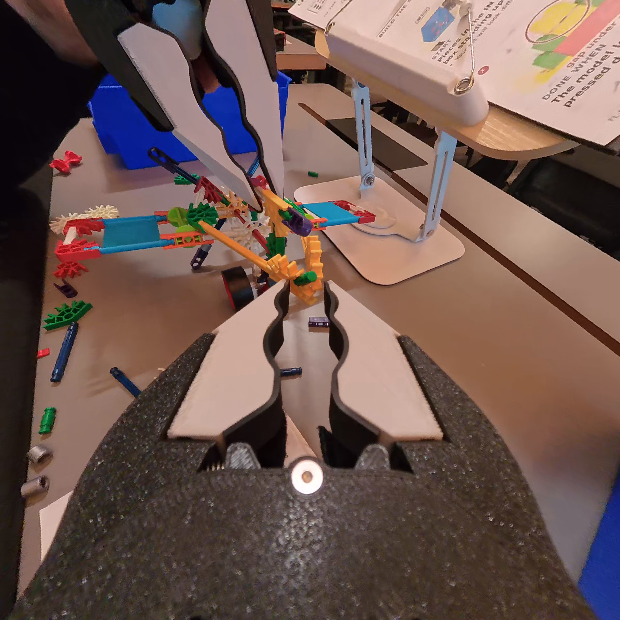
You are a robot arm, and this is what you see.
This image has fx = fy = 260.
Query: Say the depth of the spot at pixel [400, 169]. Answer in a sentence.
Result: Relative to the camera, the spot at pixel [400, 169] sits at a depth of 48.7 cm.
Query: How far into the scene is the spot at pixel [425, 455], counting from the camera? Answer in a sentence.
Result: Measured from the camera, the spot at pixel [425, 455] is 5.9 cm away.
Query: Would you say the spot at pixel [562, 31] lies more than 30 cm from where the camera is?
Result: no
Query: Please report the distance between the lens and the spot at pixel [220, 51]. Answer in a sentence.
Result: Seen from the camera, the spot at pixel [220, 51] lies at a depth of 13.7 cm.
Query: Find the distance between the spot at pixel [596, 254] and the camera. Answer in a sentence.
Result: In camera coordinates, the spot at pixel [596, 254] has a depth of 37.6 cm.
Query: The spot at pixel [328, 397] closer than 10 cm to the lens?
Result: no
